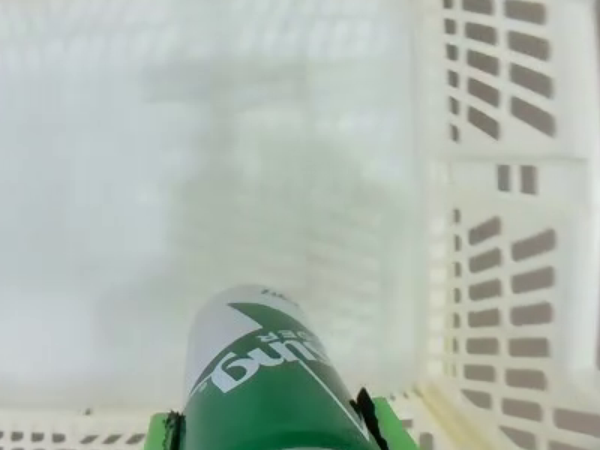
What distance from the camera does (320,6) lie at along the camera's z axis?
0.254 metres

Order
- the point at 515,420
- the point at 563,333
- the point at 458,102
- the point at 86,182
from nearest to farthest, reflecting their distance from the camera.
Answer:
the point at 563,333, the point at 515,420, the point at 458,102, the point at 86,182

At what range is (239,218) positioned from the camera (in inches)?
10.32

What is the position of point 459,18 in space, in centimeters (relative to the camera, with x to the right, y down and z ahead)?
(6.9, -8.7, 21.4)

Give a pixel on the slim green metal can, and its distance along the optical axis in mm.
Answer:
(261, 384), 118 mm

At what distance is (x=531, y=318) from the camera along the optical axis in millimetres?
173

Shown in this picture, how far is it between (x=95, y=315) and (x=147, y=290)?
3.1cm

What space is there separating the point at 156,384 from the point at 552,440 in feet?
0.632

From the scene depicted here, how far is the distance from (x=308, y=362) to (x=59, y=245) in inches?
6.85

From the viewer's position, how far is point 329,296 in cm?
27.1

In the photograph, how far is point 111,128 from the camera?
25.1cm

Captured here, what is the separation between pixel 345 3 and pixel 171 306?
0.174 m

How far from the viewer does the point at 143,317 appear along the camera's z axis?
0.262 m

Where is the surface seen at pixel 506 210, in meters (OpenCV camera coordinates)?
(0.076, -0.005, 0.190)

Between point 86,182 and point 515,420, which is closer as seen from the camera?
point 515,420

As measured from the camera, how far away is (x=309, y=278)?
269 millimetres

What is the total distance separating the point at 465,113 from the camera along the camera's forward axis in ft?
0.722

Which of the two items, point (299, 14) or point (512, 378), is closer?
point (512, 378)
